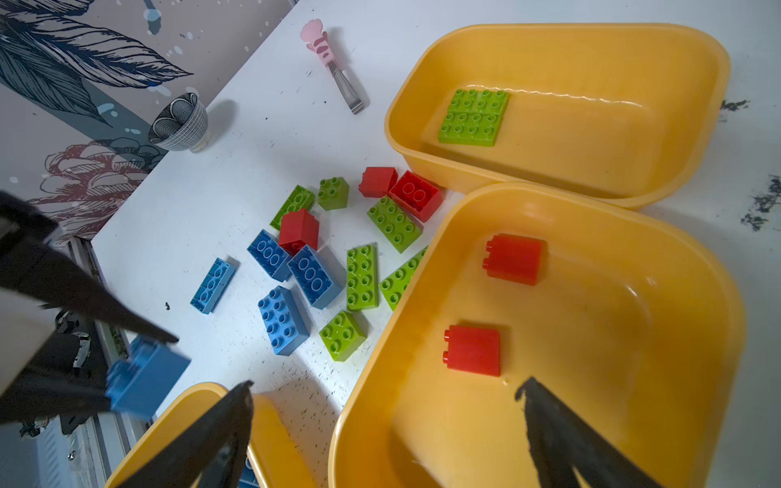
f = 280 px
Along the image's vertical axis, the green lego located at (389, 217) is displaced from the yellow tray located at (625, 331) in this direction: up.
The side of the image the yellow tray located at (625, 331) must move toward to reach the green lego located at (389, 217) is the left.
The side of the image the yellow tray located at (625, 331) must move toward to reach the blue brick located at (283, 321) is the left.
